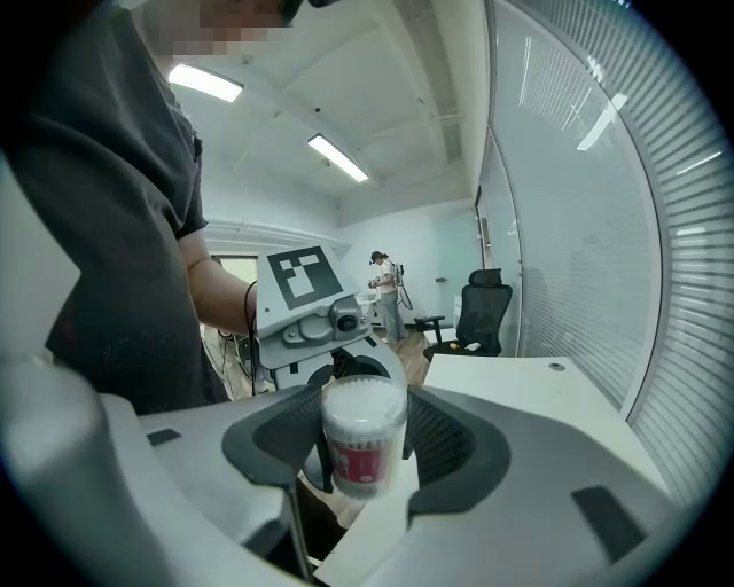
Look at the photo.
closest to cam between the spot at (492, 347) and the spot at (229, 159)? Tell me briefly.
The spot at (492, 347).
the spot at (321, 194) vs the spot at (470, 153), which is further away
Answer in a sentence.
It's the spot at (321, 194).
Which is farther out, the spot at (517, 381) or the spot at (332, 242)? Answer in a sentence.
I think the spot at (332, 242).
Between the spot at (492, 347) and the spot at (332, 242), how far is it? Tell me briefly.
Just about 3.23 metres.
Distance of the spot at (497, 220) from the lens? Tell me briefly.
Maybe 1.45 metres.
